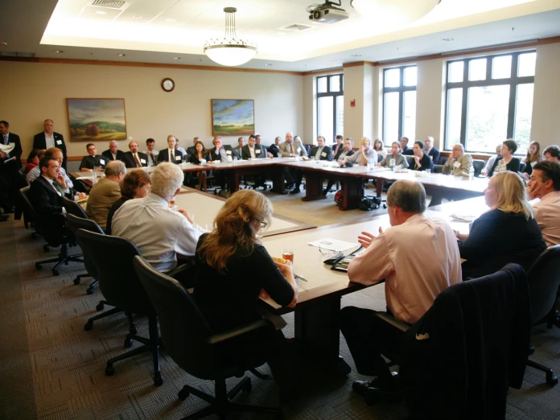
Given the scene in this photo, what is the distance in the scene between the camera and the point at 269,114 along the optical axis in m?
11.9

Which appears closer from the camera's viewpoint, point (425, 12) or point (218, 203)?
point (425, 12)

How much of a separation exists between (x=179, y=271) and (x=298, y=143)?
8.69m

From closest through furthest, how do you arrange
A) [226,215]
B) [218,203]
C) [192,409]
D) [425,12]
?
[226,215] → [192,409] → [425,12] → [218,203]

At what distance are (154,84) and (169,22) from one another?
103 inches

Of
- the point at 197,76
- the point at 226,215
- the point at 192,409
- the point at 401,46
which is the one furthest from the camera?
the point at 197,76

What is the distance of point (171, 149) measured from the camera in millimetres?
9151

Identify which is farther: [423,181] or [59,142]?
[59,142]

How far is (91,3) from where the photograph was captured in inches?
252

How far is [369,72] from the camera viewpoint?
10.2m

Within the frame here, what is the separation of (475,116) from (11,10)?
26.5 feet

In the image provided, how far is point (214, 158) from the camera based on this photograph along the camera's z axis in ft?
32.1

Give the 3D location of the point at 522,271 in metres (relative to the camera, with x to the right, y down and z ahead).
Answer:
(0.99, 0.25, 1.72)

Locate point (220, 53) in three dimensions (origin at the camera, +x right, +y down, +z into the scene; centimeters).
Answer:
(-87, -231, 636)

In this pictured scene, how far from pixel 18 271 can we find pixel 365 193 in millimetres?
6443

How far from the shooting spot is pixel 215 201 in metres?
4.51

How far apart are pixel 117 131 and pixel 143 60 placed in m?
1.68

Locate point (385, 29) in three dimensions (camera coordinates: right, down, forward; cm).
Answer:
(197, -336, 794)

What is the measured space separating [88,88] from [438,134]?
7.65 metres

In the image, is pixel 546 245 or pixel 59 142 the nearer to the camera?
pixel 546 245

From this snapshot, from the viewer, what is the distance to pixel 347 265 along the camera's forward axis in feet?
7.62

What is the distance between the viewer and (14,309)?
3596 millimetres

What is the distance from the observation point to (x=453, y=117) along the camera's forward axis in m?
9.17
